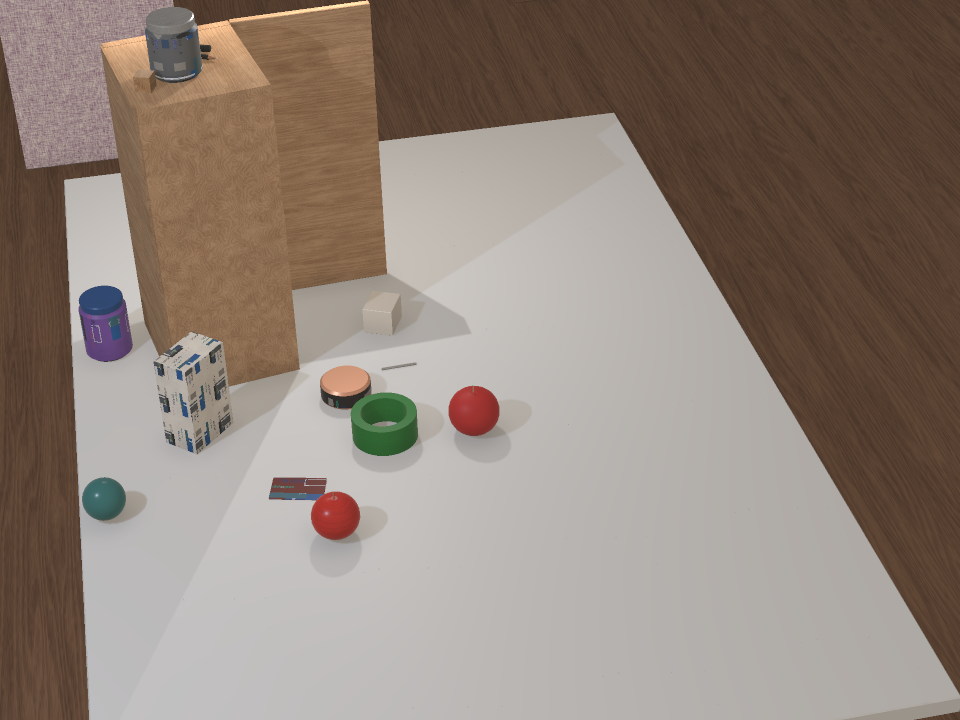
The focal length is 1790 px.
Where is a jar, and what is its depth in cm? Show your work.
Position in the image: (173, 44)
Opposite edges: (147, 48), (198, 41)
Apparent size = √((198 - 147)² + (48 - 41)²) = 51 px
True size ≈ 7.9 cm
Distance = focal length × true size / apparent size = 1790 × 7.9 / 51 = 277.3 cm
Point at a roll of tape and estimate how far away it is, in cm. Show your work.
Position in the image: (384, 435)
Opposite edges: (351, 424), (417, 424)
Apparent size = 417 - 351 = 66 px
True size ≈ 10.6 cm
Distance = focal length × true size / apparent size = 1790 × 10.6 / 66 = 287.5 cm
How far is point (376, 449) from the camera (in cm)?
286.6
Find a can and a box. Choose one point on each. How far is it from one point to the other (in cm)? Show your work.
Can: pixel (344, 386), depth ≈ 297.0 cm
Box: pixel (193, 392), depth ≈ 282.6 cm
Difference across the image ≈ 22.8 cm
Depth difference = 297.0 - 282.6 = 14.4 cm
Straight-line distance = √(difference across the image² + depth difference²) = √(22.8² + 14.4²) = 27.0 cm
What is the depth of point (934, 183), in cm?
482.4
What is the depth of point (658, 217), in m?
3.46
